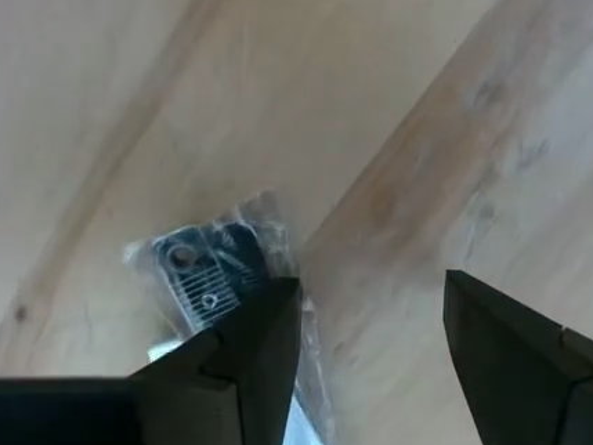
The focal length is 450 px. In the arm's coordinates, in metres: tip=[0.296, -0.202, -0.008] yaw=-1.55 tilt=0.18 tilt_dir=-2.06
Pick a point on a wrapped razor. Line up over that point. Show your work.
Wrapped razor: pixel (214, 266)
Spot straight below the gripper: (368, 285)
Error right in the picture ≈ -0.036 m
Error up in the picture ≈ 0.010 m
Picture right, in the arm's axes = (cos(yaw), sin(yaw)) = (cos(-1.55), sin(-1.55)) = (0.021, -1.000)
Picture up, in the arm's axes = (-sin(yaw), cos(yaw)) = (1.000, 0.021)
Move = error right × picture right + error up × picture up = -0.036 × (0.021, -1.000) + 0.010 × (1.000, 0.021) = (0.009, 0.036) m
Goal = tip + move = (0.296, -0.202) + (0.009, 0.036) = (0.305, -0.166) m
Distance to move = √(0.009² + 0.036²) = 0.037 m
Lined up before the move (within 0.02 m)? 0.037 ≥ 0.02, so no
